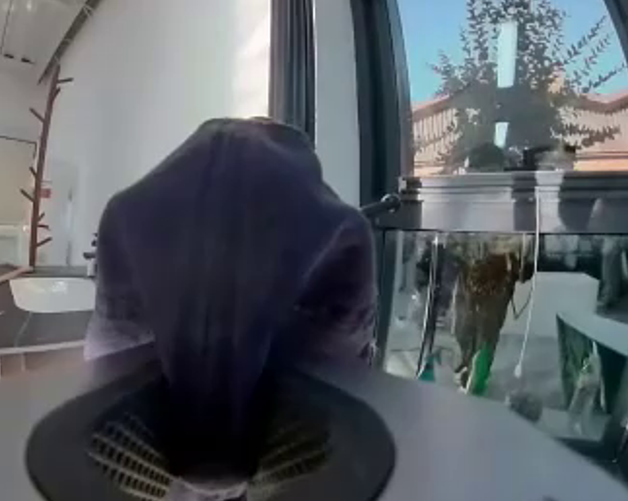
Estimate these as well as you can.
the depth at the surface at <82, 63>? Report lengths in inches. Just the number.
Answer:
53.7
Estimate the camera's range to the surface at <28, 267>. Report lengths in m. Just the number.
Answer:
0.839
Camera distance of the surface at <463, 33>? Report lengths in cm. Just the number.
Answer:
62.4
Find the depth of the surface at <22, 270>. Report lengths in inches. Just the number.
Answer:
29.5
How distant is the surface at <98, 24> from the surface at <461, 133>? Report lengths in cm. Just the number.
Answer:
227.0
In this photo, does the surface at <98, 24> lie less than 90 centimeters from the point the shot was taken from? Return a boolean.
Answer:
False
